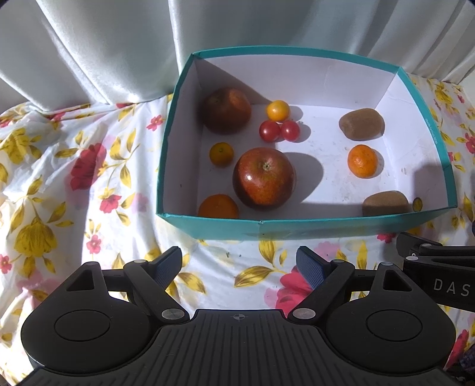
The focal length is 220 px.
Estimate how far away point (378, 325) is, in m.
0.047
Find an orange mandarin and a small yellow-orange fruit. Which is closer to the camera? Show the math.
Orange mandarin: at (219, 205), depth ≈ 23.9 cm
Small yellow-orange fruit: at (221, 153), depth ≈ 26.6 cm
Depths: 23.9 < 26.6
Answer: orange mandarin
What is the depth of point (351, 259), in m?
0.239
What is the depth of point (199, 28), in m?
0.229
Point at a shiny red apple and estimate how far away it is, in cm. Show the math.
Pixel: (264, 177)
Edge pixels: (257, 209), (270, 148)
Size in pixels = √((270 − 257)² + (209 − 148)²) = 62 px
True size ≈ 6.7 cm
Distance from the camera = focal length × true size / size in pixels = 220 × 6.7 / 62 = 23.8 cm
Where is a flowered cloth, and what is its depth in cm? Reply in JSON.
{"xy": [89, 184], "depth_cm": 30.4}
